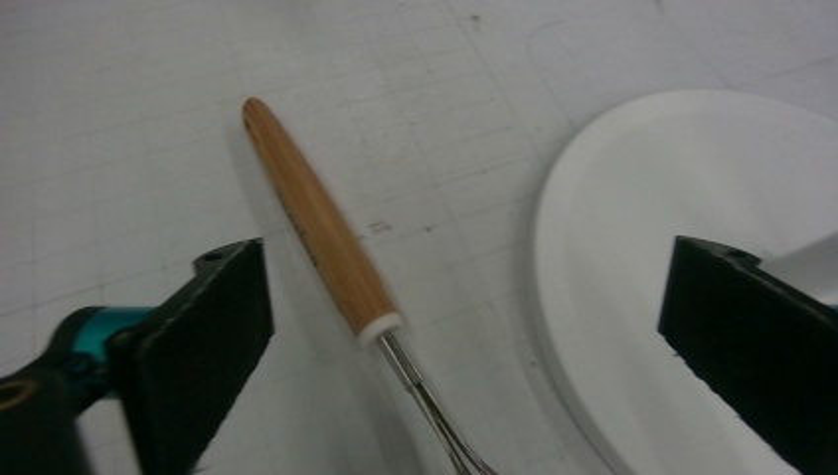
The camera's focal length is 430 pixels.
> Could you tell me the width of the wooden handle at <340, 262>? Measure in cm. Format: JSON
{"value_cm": 1.8}
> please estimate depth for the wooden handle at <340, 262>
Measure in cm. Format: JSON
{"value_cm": 15.3}
